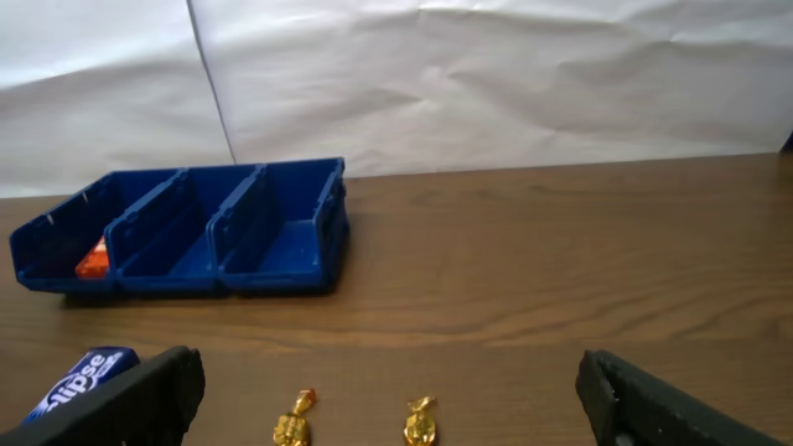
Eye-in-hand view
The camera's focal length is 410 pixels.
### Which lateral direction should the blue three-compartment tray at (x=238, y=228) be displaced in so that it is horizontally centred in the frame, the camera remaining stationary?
Right.

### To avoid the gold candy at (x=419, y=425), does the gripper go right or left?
Left.

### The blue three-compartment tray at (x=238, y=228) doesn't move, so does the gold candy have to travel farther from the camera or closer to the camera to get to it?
Farther.

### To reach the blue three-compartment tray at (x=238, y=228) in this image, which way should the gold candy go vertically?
Up.

